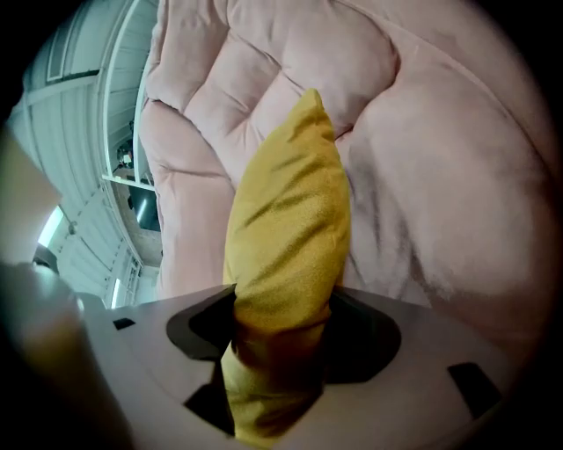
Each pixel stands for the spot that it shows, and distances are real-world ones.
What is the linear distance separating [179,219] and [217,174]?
14.5 centimetres

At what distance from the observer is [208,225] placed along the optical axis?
27.3 centimetres

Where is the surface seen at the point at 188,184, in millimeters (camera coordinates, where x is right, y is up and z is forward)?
(-238, 99, 286)

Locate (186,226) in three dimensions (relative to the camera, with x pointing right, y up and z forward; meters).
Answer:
(-0.228, -0.006, 0.274)

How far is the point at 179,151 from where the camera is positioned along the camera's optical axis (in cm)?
27.0

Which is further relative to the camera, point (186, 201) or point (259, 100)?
point (186, 201)

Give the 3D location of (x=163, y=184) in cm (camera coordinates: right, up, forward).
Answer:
(-33.7, 11.1, 29.0)

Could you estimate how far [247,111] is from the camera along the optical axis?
21.2 centimetres

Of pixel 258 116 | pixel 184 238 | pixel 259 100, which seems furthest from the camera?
pixel 184 238

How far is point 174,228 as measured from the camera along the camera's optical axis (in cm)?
26.8

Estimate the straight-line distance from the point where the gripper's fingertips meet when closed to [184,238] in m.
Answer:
0.267

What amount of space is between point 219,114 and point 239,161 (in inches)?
4.68

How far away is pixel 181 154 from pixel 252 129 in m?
0.204

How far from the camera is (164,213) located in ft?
0.918

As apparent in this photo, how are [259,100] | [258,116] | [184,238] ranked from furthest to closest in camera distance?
[184,238] > [258,116] > [259,100]

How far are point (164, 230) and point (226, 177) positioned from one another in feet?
0.697

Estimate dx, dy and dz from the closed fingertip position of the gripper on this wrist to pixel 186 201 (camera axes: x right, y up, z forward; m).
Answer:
(-0.233, 0.107, 0.177)

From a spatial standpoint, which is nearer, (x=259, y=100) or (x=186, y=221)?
(x=259, y=100)

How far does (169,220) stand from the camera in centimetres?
27.5

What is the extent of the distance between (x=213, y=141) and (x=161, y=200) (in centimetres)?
20.8

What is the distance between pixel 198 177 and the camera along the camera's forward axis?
0.291m

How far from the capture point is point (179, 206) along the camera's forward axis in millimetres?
284

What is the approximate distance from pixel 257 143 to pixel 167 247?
1.022 feet

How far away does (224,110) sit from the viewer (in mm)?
219
